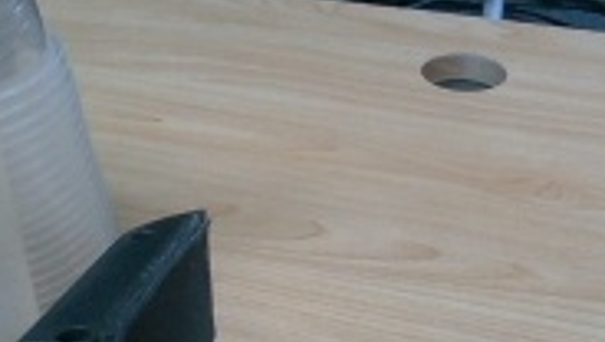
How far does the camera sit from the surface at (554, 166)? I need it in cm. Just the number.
33.3

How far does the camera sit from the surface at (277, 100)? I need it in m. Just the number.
0.403

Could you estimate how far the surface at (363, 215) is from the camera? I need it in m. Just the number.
0.310

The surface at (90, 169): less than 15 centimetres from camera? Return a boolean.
False

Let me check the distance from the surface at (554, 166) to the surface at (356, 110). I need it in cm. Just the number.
11.0

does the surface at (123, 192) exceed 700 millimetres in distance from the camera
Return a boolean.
False

